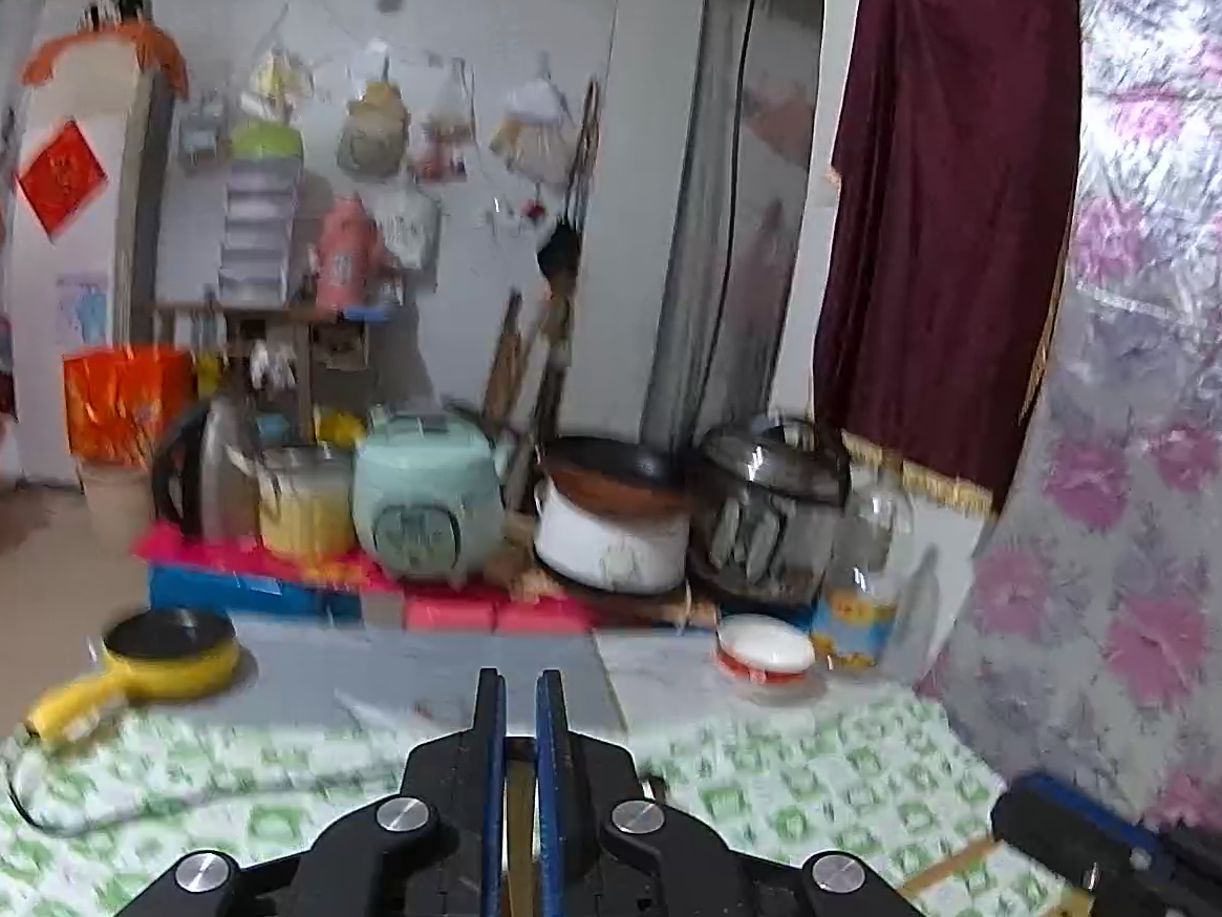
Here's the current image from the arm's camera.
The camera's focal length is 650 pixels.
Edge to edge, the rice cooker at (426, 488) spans one hundred ninety-eight millimetres.
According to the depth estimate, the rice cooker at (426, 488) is eight hundred sixteen millimetres from the camera.
